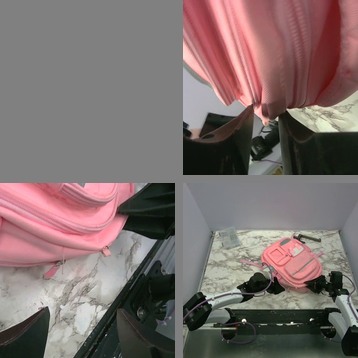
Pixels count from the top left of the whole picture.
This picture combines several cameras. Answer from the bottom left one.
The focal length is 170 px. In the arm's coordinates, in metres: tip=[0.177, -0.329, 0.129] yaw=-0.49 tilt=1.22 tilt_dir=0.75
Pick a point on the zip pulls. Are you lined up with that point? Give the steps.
Zip pulls: pixel (105, 251)
Where the gripper would land if lowered vertically: (27, 319)
Offset right in the picture ~ 0.052 m
Offset up in the picture ~ 0.082 m
Picture right, in the arm's axes = (cos(yaw), sin(yaw)) = (cos(-0.49), sin(-0.49)) = (0.882, -0.471)
Picture up, in the arm's axes = (-sin(yaw), cos(yaw)) = (0.471, 0.882)
Move = offset right * picture right + offset up * picture up = 0.052 * (0.882, -0.471) + 0.082 * (0.471, 0.882) = (0.084, 0.048) m
Goal = tip + move = (0.177, -0.329) + (0.084, 0.048) = (0.261, -0.281) m
Distance to move = sqrt(0.084**2 + 0.048**2) = 0.097 m
Lined up (within 0.02 m)? 0.097 >= 0.02, so no
